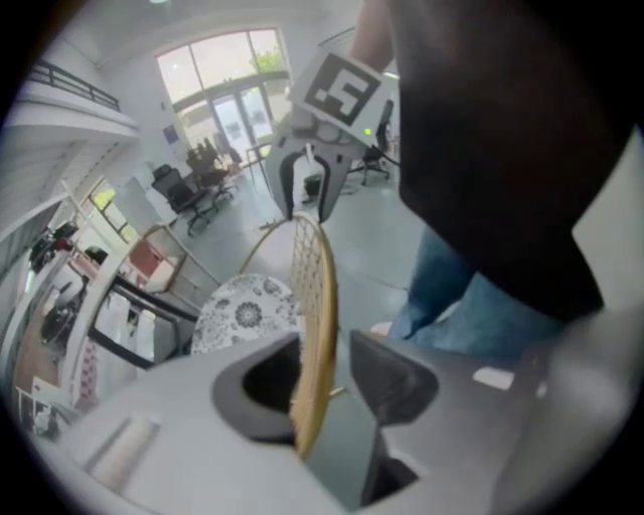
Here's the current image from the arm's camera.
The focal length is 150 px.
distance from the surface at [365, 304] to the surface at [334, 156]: 99.9 cm
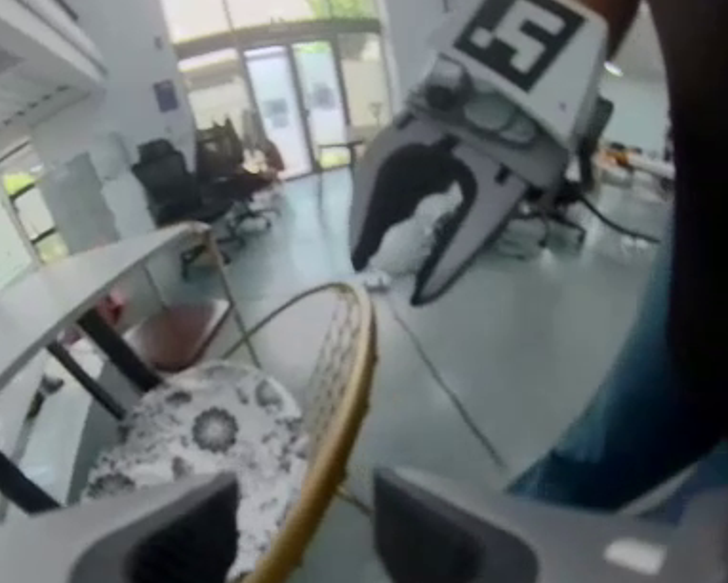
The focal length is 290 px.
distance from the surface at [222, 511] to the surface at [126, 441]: 55.3 cm
